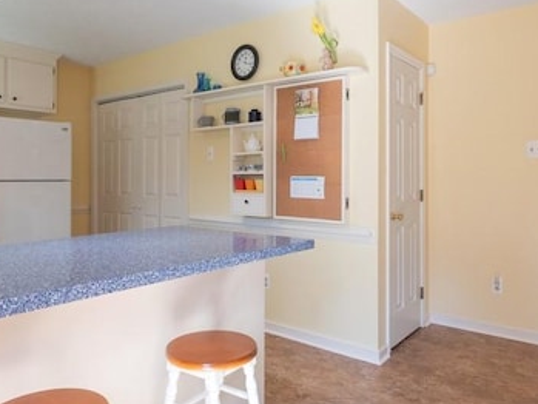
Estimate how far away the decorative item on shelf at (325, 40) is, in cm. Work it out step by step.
Opposite edges: (318, 14), (334, 68)
Actual size ~ 37.4 cm
Size in pixels = sqrt((334 - 318)**2 + (68 - 14)**2) = 56 px
Focal length ~ 430 px
Distance = focal length * actual size / size in pixels = 430 * 37.4 / 56 = 287.2 cm
